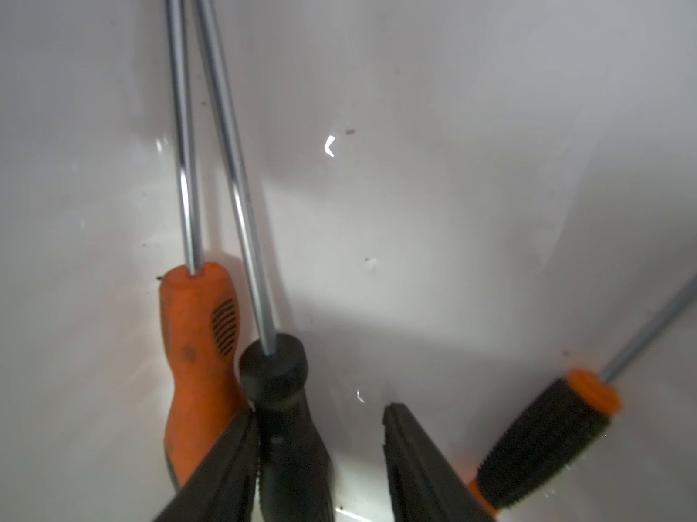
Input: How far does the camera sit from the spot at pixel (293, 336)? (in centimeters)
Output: 9.1 centimeters
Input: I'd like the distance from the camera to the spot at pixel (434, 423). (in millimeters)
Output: 99 millimeters
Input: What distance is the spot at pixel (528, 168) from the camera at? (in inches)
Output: 2.7 inches
